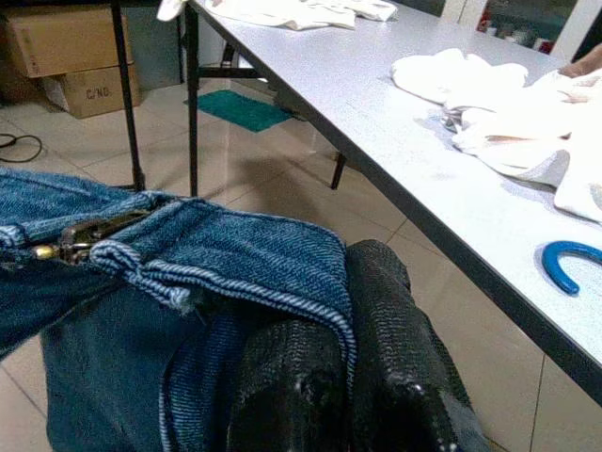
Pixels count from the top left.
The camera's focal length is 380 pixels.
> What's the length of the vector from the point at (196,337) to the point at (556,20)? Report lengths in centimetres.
Approximately 140 centimeters
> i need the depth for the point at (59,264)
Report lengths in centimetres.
Approximately 9 centimeters
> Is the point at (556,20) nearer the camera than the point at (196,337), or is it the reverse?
The point at (196,337)
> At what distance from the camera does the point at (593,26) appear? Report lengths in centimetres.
Approximately 101 centimeters
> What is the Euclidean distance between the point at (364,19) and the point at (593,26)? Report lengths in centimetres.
Approximately 71 centimeters
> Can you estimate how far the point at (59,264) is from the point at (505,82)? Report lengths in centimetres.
Approximately 50 centimeters
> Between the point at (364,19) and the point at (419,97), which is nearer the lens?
The point at (419,97)
